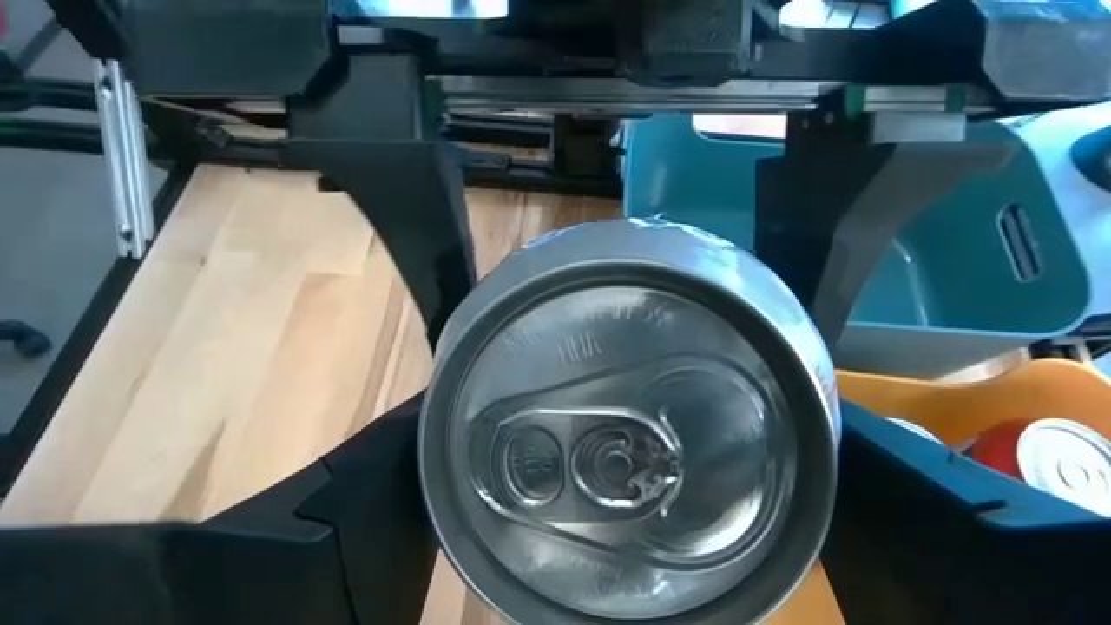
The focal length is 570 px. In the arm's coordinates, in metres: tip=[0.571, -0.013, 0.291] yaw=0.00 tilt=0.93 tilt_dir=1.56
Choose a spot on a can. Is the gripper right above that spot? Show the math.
Can: pixel (631, 417)
Going straight down, the gripper lands at: (621, 408)
Offset right in the image ≈ -0.002 m
Offset up in the image ≈ -0.012 m
Image right, in the arm's axes = (cos(yaw), sin(yaw)) = (cos(0.00), sin(0.00)) = (1.000, 0.000)
Image up, in the arm's axes = (-sin(yaw), cos(yaw)) = (0.000, 1.000)
Move = offset right × image right + offset up × image up = -0.002 × (1.000, 0.000) + (-0.012) × (0.000, 1.000) = (-0.002, -0.012) m
Goal = tip + move = (0.571, -0.013) + (-0.002, -0.012) = (0.569, -0.025) m
Distance to move = √((-0.002)² + (-0.012)²) = 0.012 m
Lined up (within 0.02 m)? 0.012 < 0.02, so yes
